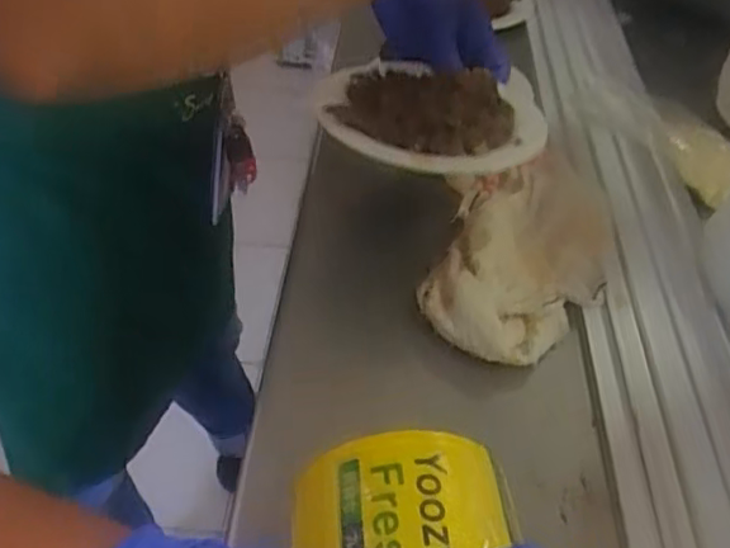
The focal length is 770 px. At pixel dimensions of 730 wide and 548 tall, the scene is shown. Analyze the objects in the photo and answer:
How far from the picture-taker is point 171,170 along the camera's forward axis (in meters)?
0.599

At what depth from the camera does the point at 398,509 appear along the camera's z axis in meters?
0.271

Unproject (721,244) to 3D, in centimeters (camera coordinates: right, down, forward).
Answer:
(22.6, -1.9, 48.5)

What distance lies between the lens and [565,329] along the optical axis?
468mm

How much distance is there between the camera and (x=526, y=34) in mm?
832

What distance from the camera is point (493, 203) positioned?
1.755ft

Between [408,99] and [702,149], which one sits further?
[702,149]

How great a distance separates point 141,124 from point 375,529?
383 mm

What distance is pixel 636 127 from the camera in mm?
577

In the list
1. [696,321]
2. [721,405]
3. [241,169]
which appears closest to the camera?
[721,405]

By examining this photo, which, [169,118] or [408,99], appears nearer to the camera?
[408,99]

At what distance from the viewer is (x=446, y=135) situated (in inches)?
18.45

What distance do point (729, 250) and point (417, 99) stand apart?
21.7cm

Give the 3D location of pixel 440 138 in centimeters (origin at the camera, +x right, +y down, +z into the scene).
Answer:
(4.6, -8.2, 46.6)

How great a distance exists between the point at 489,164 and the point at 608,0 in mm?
477

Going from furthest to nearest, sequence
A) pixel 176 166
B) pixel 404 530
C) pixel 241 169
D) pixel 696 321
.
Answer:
pixel 241 169 > pixel 176 166 > pixel 696 321 > pixel 404 530

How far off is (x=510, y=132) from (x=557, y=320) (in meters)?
0.123

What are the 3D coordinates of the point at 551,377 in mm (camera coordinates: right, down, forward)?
(108, 59, 442)

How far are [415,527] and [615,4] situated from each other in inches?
29.99

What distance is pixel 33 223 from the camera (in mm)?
622

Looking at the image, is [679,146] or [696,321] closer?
[696,321]

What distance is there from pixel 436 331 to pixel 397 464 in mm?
177

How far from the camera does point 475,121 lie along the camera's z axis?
0.482m
